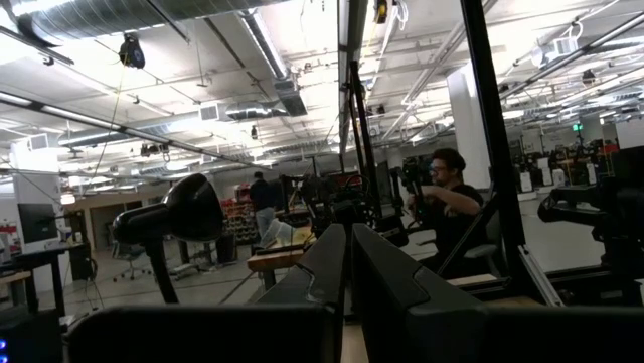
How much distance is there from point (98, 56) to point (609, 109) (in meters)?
7.443

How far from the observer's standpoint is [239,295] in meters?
4.112

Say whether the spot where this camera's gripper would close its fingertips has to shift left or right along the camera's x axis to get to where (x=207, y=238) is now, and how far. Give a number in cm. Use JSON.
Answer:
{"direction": "left", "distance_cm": 21.8}

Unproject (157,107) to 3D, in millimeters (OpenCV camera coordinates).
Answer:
(-2630, -1211, 5119)

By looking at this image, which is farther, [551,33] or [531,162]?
[531,162]

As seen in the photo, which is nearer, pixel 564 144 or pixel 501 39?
pixel 501 39

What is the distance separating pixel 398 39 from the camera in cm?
434.2

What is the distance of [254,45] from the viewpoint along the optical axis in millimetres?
4012

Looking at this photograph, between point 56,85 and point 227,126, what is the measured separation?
2.482m

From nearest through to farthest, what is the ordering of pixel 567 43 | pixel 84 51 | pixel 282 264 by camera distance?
pixel 282 264, pixel 84 51, pixel 567 43

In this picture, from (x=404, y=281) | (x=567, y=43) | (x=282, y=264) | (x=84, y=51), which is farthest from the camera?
(x=567, y=43)

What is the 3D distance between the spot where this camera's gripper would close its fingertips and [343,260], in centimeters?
3.2

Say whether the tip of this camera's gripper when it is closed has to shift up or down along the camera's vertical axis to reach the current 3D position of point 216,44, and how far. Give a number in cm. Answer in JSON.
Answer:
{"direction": "up", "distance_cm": 167.1}

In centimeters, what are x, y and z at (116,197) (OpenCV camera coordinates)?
(-350.4, 21.7, 545.6)

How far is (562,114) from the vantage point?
5.384 meters

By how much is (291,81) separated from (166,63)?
1592mm

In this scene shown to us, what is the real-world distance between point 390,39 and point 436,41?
0.687 metres

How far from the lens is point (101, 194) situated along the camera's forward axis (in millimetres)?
5358

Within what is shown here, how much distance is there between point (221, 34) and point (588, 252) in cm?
468.5

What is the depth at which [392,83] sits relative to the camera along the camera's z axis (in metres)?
5.476

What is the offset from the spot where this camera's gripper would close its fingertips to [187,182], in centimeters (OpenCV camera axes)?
(-24.9, -2.3, 46.1)

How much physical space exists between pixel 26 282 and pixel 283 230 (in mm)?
3051

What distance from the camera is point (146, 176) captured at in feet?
18.779

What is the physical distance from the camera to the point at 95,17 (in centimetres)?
245.5

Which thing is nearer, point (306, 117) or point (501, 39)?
point (501, 39)

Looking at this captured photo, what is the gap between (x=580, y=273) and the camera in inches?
30.54

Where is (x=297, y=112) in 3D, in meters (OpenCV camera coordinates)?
(-0.448, -1.201, 5.472)
